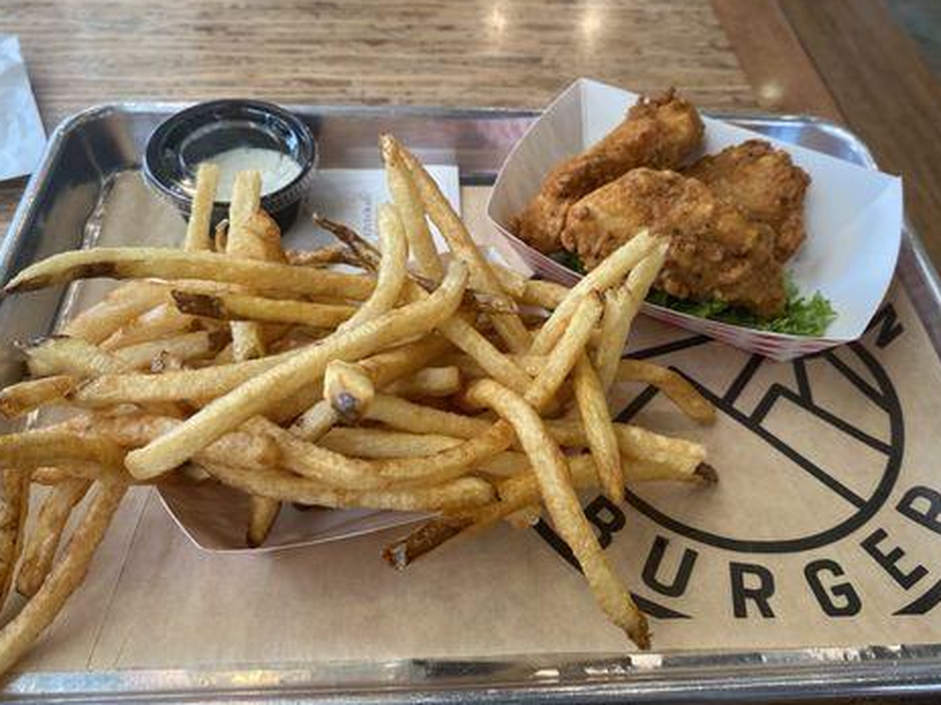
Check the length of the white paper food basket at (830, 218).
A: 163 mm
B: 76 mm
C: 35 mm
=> A
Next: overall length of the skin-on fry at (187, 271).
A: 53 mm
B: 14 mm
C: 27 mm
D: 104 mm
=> D
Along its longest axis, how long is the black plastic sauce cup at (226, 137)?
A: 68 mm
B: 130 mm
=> A
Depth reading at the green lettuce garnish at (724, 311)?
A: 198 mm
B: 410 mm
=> B
